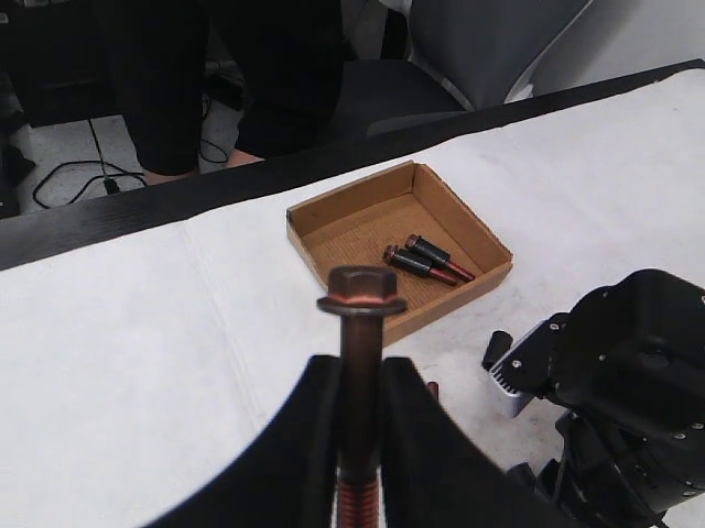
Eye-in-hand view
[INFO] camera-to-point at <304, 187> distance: 0.584 m
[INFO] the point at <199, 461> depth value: 0.399 m
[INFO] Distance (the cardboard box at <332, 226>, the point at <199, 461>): 0.249 m
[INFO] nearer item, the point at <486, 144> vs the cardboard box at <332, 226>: the cardboard box at <332, 226>
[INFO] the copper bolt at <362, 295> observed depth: 0.111 m
